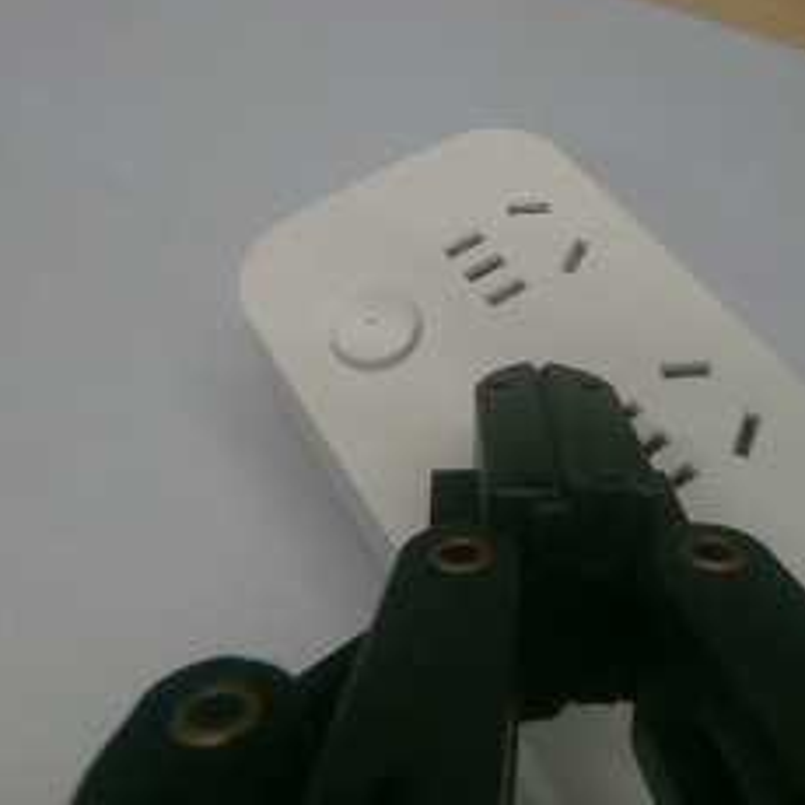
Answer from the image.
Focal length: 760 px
Set the gripper width for the round switch button: how wide is it? Answer in a sentence.
Answer: I'd estimate 1.4 cm.
Please estimate how far the round switch button near (376, 323) lies from the power strip near (467, 267). Answer in a sentence.
Answer: I'd say 1.9 cm.
